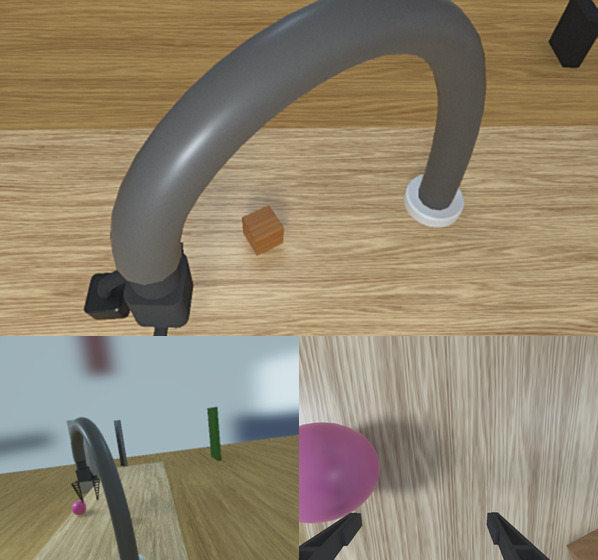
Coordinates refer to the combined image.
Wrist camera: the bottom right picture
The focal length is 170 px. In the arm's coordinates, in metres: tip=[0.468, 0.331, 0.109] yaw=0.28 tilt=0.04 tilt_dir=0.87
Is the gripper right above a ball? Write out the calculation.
Ball: at (334, 472)
Spot straight below the gripper: (431, 474)
Error right in the picture: about -0.049 m
Error up in the picture: about 0.024 m
Picture right, in the arm's axes = (cos(yaw), sin(yaw)) = (cos(0.28), sin(0.28)) = (0.961, 0.276)
Picture up, in the arm's axes = (-sin(yaw), cos(yaw)) = (-0.276, 0.961)
Move = error right * picture right + error up * picture up = -0.049 * (0.961, 0.276) + 0.024 * (-0.276, 0.961) = (-0.054, 0.010) m
Target = tip + move = (0.468, 0.331) + (-0.054, 0.010) = (0.414, 0.341) m
Distance to move = sqrt((-0.054)^2 + 0.010^2) = 0.055 m
Lined up (within 0.02 m)? 0.055 >= 0.02, so no
